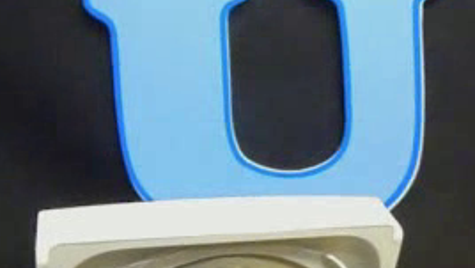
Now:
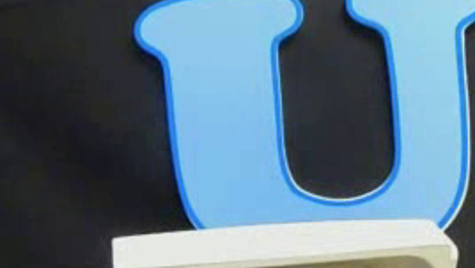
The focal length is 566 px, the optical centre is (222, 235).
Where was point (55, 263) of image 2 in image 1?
[3, 231]
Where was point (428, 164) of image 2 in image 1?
[379, 138]
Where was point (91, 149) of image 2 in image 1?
[37, 117]
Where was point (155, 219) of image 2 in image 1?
[97, 188]
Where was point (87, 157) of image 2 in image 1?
[34, 124]
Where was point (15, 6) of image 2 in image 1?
out of view
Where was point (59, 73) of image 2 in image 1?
[7, 40]
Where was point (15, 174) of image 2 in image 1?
out of view
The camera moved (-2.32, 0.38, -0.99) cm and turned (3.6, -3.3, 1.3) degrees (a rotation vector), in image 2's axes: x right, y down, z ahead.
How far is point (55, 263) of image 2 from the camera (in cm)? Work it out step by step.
Same point in image 1: (3, 231)
Lens distortion: too large to triangulate
Depth ≈ 62.4 cm
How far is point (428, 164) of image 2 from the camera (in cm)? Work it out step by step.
Same point in image 1: (379, 138)
Lens distortion: too large to triangulate
Depth ≈ 49.5 cm
